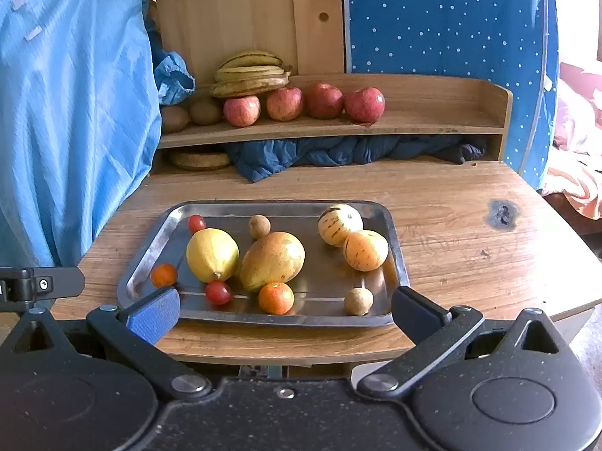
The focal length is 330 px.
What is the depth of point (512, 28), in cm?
45.2
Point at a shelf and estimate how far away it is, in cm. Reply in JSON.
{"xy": [434, 123], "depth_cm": 51.9}
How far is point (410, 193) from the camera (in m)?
0.46
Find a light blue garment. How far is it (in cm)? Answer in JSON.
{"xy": [45, 105], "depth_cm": 32.5}
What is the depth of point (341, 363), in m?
0.26
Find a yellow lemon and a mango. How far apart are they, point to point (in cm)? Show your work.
Yellow lemon: at (212, 253), depth ~ 31.0 cm
Mango: at (273, 260), depth ~ 30.5 cm
Difference across the image ~ 5.9 cm
Depth difference = 31.0 - 30.5 = 0.5 cm
Distance = sqrt(difference across the image**2 + depth difference**2) = sqrt(5.9**2 + 0.5**2) = 5.9 cm
